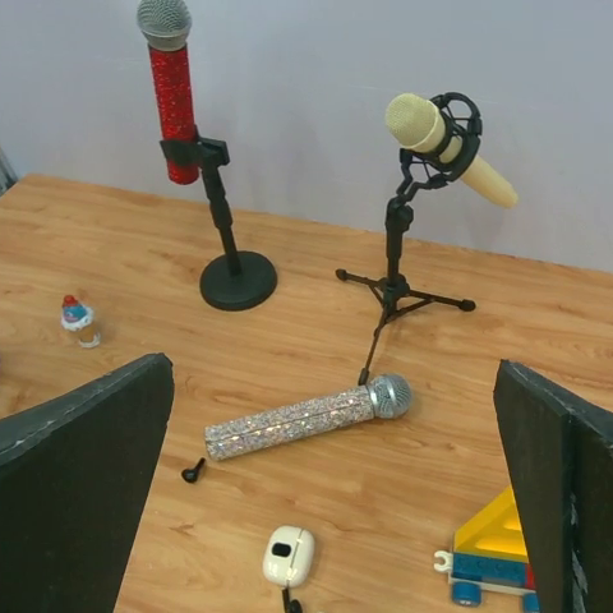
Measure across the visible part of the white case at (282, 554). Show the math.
True size ≈ 4.6 cm
Edges: (266, 549), (312, 565)
Size in the image = √((312 - 266)² + (565 - 549)²) = 49 px
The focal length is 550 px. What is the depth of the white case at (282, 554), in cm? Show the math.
Distance from the camera = focal length · true size / size in the image = 550 · 4.6 / 49 = 51.6 cm
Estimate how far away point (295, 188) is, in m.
0.852
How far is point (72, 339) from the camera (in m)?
0.732
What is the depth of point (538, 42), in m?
0.608
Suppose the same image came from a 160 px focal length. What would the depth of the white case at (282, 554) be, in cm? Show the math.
Distance from the camera = focal length · true size / size in the image = 160 · 4.6 / 49 = 15.0 cm
